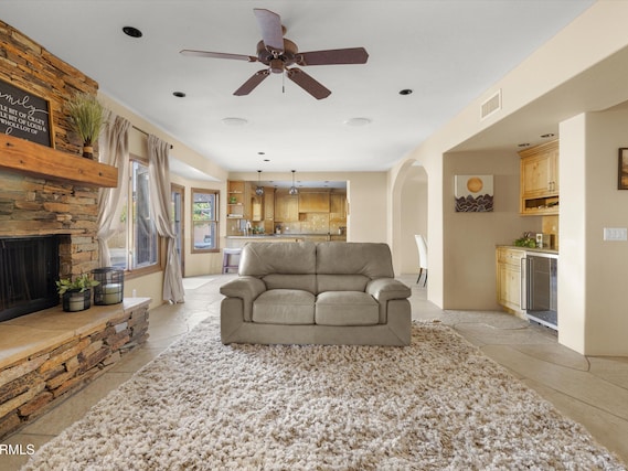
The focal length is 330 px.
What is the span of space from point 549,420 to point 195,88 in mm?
4055

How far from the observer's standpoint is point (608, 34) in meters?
2.12

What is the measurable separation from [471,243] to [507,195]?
879 millimetres

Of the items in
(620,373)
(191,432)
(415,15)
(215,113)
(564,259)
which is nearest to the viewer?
(191,432)

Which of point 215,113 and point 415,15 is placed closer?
point 415,15

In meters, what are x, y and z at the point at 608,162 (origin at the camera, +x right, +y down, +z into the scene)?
(2.77, -0.69, 3.13)

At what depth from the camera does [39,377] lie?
203 cm

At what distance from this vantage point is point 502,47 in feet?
8.94

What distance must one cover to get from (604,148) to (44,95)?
500cm

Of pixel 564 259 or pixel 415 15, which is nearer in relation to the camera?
pixel 415 15

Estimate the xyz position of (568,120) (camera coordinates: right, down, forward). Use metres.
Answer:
(2.56, -1.15, 3.34)

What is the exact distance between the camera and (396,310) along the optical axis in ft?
10.3

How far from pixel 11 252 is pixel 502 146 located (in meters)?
5.46

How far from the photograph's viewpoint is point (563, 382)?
258cm

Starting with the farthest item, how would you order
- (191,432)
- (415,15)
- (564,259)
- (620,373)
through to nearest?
(564,259) > (620,373) > (415,15) > (191,432)

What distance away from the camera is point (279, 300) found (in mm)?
3194

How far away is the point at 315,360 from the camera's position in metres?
2.83

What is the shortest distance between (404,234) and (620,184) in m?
5.82

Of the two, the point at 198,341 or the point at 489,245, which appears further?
the point at 489,245

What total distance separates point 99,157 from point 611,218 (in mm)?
5161

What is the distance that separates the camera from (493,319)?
436 cm

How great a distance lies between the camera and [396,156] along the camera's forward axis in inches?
264

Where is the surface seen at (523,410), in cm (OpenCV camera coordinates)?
(132, 111, 209)
